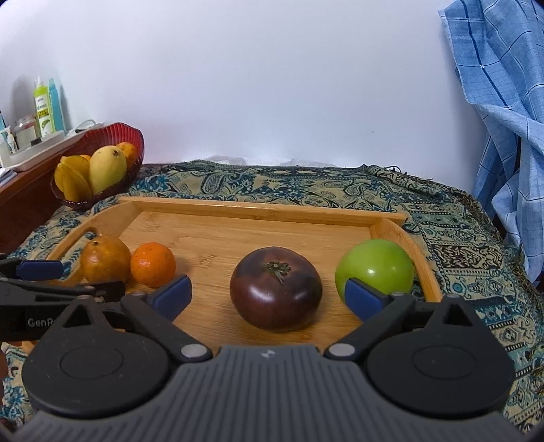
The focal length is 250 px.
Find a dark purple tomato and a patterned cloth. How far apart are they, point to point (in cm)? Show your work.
Dark purple tomato: at (276, 289), depth ~ 15.6 cm
Patterned cloth: at (469, 258), depth ~ 22.9 cm
Offset across the image ~ 23.3 cm
Depth offset = 22.9 - 15.6 = 7.3 cm
Straight-line distance = sqrt(offset across the image**2 + depth offset**2) = sqrt(23.3**2 + 7.3**2) = 24.4 cm
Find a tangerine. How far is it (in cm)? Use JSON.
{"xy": [153, 261], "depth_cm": 19.6}
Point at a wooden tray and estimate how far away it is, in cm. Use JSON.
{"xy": [208, 235], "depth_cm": 27.4}
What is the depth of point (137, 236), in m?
0.276
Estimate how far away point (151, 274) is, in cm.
19.3
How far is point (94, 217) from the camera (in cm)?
25.7
